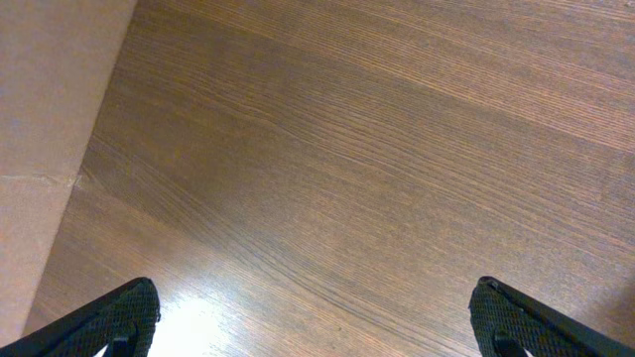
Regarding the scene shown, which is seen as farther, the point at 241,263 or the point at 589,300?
the point at 241,263

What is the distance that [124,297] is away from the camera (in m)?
0.08

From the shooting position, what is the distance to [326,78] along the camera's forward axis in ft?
1.28

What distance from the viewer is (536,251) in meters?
0.33

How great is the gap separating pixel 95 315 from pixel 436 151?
341 millimetres

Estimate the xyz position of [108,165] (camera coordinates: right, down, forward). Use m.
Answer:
(-0.308, -0.021, 0.467)

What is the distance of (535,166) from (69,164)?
607 millimetres

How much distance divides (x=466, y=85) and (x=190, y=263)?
401mm

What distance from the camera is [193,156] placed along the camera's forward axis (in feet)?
1.41

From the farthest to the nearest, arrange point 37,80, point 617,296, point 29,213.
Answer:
point 29,213, point 37,80, point 617,296

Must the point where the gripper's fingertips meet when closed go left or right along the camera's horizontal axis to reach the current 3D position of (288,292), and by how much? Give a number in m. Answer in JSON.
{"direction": "left", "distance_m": 0.036}

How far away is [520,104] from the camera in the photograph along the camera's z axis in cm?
33.5

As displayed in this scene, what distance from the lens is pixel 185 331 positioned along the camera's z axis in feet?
1.40

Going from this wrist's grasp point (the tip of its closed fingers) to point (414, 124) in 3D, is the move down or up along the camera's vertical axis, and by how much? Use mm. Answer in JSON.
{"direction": "up", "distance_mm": 95}

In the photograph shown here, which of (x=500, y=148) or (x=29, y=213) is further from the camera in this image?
(x=29, y=213)

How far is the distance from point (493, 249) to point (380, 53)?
250 millimetres

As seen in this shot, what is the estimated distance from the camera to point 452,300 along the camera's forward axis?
343mm

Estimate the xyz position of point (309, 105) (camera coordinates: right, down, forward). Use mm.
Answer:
(-12, -90, 393)

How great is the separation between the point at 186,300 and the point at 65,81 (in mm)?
332

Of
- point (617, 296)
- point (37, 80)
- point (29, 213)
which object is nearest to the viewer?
point (617, 296)

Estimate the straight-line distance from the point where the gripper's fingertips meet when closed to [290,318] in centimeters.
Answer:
32.5

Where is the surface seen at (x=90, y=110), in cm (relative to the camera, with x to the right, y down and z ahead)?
(-33.4, -10.1, 46.7)

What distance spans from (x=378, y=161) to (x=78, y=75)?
1.371 feet

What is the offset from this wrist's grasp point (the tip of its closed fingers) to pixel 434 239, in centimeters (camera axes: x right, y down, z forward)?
(12.6, 3.2, 25.5)

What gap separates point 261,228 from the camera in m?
0.40

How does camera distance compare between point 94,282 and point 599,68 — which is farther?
point 94,282

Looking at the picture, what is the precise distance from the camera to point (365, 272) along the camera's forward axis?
368mm
